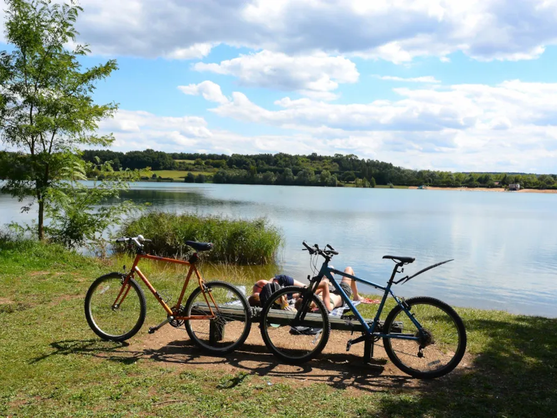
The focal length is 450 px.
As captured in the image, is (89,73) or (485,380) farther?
(89,73)

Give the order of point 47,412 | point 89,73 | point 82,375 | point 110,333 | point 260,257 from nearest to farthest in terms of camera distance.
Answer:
1. point 47,412
2. point 82,375
3. point 110,333
4. point 89,73
5. point 260,257

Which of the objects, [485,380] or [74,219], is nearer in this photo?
[485,380]

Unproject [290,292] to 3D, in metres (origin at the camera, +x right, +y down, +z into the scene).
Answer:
(0.14, 1.00, 5.35)

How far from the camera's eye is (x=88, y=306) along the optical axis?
227 inches

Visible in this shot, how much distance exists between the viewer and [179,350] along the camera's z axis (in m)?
5.48

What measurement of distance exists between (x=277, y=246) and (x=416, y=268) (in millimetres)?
5322

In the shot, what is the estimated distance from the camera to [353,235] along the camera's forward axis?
25504 millimetres

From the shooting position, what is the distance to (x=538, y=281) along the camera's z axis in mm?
15933

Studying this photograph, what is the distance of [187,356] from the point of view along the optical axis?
5304 mm

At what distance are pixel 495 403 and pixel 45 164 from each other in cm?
1305

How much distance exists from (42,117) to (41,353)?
9208mm

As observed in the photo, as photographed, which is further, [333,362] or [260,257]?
[260,257]

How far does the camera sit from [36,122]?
41.1ft

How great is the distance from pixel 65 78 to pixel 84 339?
391 inches

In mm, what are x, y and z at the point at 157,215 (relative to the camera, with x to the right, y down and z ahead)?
(-5050, 291, 18892)

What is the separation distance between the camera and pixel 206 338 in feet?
18.5

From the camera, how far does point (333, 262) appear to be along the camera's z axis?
1644 centimetres

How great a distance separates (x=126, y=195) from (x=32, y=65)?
124 ft

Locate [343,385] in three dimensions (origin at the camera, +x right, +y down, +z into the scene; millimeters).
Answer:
(663, 1796, 4581)

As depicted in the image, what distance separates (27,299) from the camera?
766 cm

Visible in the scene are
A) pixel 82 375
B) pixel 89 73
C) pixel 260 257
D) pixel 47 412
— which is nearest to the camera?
pixel 47 412

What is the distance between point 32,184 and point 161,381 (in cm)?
1097
